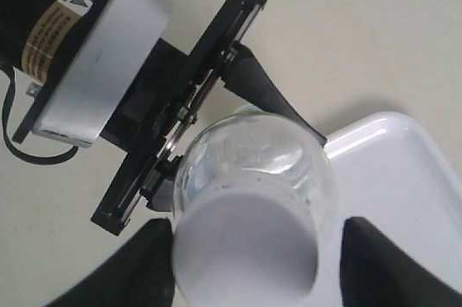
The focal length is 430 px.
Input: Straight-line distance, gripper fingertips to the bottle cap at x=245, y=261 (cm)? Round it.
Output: 2 cm.
